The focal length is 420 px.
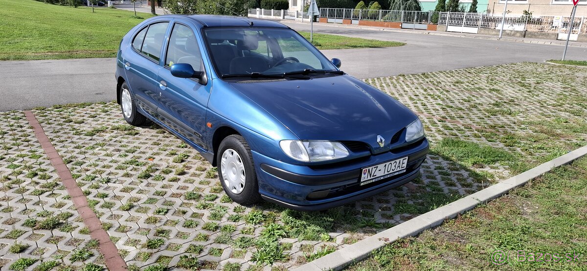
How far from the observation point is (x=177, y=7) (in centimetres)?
2180

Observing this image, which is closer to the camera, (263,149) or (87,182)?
(263,149)

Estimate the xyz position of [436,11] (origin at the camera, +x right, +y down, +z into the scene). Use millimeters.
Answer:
(13143, -11436, 38438)

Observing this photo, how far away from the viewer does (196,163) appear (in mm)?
4922

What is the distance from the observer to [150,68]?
5.09 meters

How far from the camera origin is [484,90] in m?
9.88

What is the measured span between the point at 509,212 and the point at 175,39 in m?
3.95

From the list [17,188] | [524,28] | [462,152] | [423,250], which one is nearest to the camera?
[423,250]

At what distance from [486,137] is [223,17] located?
4175mm

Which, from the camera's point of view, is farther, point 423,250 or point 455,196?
point 455,196

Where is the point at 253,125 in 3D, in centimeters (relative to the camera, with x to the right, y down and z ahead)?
(-34, -8, 351)

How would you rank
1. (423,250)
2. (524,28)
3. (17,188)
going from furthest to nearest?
(524,28), (17,188), (423,250)

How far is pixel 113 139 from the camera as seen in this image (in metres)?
5.57

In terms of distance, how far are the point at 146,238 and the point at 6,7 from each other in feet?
118

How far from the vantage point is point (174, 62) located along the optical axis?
471 centimetres

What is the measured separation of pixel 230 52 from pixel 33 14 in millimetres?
29223

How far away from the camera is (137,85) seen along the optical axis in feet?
18.0

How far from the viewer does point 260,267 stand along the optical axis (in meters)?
3.00

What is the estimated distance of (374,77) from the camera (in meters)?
11.3

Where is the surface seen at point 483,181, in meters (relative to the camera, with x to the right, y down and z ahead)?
(2.11, 0.51, 4.65)

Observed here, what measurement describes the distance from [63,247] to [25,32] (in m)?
18.3

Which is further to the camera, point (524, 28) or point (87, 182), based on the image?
point (524, 28)

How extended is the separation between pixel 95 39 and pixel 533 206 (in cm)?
1746
